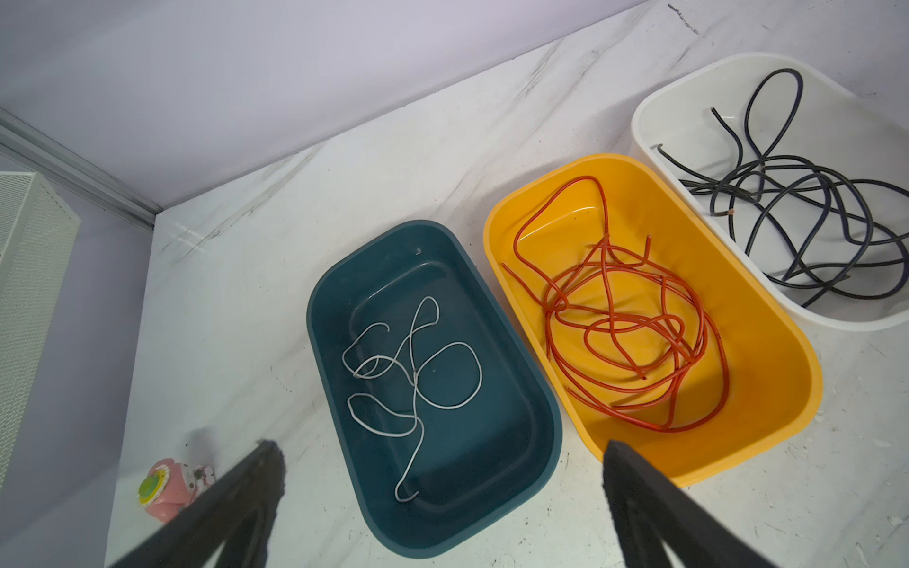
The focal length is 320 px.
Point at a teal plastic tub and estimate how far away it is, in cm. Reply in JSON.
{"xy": [487, 458], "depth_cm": 28.5}
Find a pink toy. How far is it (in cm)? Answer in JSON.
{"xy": [172, 486], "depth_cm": 29.5}
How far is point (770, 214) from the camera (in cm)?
30.5
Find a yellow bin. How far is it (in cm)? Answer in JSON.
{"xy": [774, 368], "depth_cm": 23.1}
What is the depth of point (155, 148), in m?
0.476
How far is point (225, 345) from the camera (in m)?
0.398
